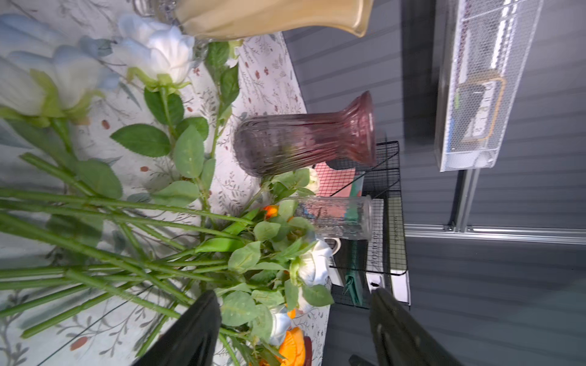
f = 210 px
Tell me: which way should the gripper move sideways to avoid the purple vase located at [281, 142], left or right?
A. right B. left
A
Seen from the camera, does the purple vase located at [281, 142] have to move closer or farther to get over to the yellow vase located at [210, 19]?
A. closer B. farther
A
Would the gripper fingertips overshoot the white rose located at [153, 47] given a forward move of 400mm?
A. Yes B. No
A
